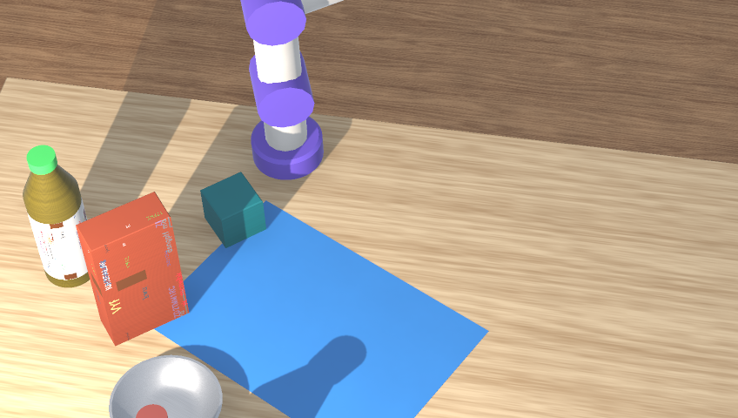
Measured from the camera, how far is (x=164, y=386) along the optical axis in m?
1.781

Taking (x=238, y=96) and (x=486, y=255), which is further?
(x=238, y=96)

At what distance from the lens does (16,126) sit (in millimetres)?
2033

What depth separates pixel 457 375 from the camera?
1786mm

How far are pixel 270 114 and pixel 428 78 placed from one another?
3.893 ft

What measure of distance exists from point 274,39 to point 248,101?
123.0 centimetres

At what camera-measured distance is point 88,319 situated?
1.847 metres

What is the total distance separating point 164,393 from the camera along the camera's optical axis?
5.833ft

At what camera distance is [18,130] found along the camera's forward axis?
6.658 feet

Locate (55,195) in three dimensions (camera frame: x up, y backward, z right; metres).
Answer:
(0.014, -1.766, -0.331)

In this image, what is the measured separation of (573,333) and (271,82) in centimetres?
43.2

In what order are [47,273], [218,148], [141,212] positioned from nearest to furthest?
[141,212] → [47,273] → [218,148]

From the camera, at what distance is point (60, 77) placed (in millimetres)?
3069

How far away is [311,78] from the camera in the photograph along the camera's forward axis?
3.048m

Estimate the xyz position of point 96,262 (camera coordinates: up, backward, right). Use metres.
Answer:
(-0.055, -1.708, -0.278)

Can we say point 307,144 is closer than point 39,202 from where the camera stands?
No

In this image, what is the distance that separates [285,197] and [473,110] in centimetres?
108.8
